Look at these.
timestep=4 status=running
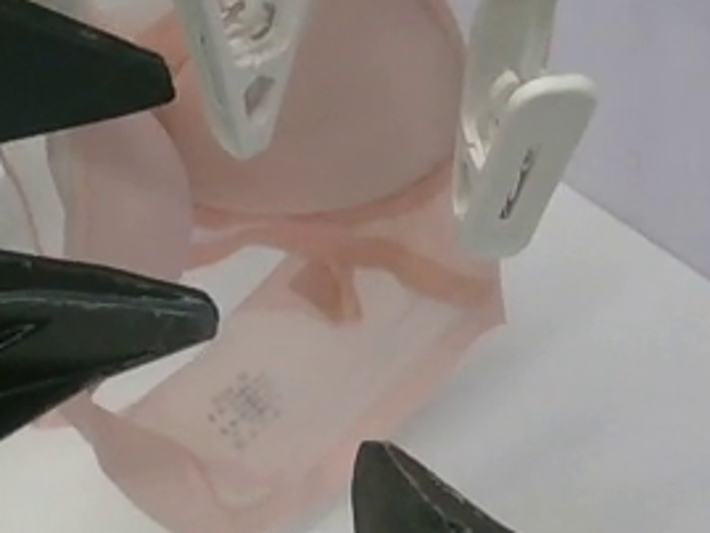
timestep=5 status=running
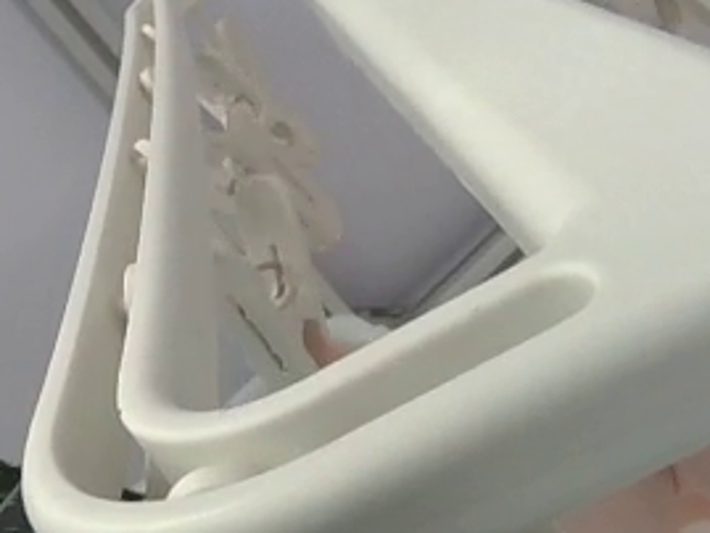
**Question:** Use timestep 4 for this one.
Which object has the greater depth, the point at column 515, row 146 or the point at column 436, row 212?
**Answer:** point at column 436, row 212

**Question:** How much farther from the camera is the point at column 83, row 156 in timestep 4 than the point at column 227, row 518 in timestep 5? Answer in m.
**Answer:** 0.200

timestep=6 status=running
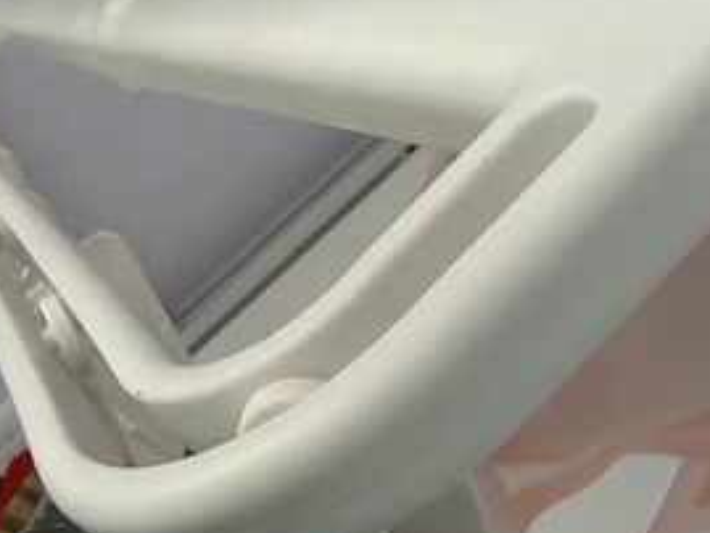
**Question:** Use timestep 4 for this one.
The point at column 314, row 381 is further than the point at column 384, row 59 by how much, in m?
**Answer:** 0.081

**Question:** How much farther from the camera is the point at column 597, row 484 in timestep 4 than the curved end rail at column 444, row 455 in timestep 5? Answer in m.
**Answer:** 0.475

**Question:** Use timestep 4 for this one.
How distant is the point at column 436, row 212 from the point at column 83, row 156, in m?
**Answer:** 0.166

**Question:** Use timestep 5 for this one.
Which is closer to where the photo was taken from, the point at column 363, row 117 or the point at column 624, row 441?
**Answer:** point at column 624, row 441

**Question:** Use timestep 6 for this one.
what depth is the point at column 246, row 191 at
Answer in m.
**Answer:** 0.901

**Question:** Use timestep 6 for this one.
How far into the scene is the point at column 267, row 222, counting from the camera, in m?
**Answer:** 0.917

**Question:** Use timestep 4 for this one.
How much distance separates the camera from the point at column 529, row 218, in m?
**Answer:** 0.202

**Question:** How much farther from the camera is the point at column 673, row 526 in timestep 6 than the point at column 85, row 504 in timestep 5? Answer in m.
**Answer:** 0.432

